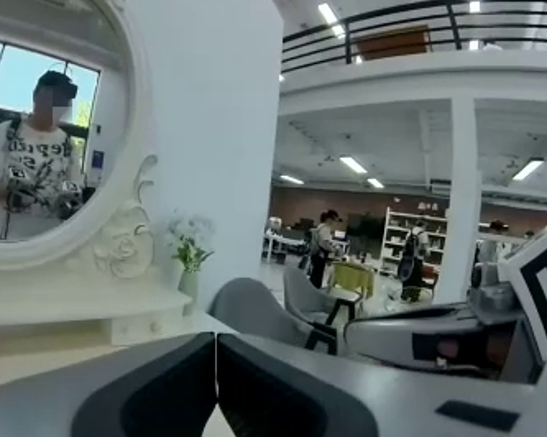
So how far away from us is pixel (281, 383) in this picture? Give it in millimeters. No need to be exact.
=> 71
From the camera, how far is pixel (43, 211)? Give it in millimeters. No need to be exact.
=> 352
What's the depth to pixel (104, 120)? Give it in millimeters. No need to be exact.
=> 433
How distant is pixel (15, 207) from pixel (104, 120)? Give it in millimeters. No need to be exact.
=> 261
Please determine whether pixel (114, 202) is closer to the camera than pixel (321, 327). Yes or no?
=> Yes
